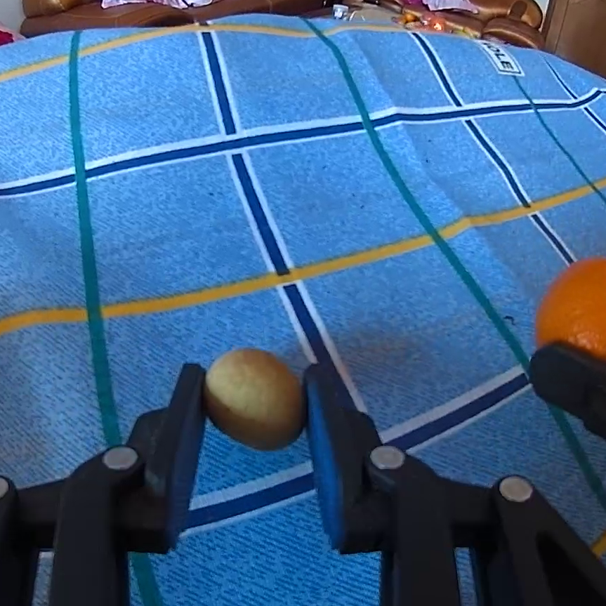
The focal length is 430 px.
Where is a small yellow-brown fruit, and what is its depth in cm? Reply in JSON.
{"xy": [252, 395], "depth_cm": 10.3}
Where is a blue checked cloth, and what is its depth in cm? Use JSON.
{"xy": [373, 202], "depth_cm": 20.6}
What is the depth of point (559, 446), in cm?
12.3
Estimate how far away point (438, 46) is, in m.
0.260
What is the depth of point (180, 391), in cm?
10.3
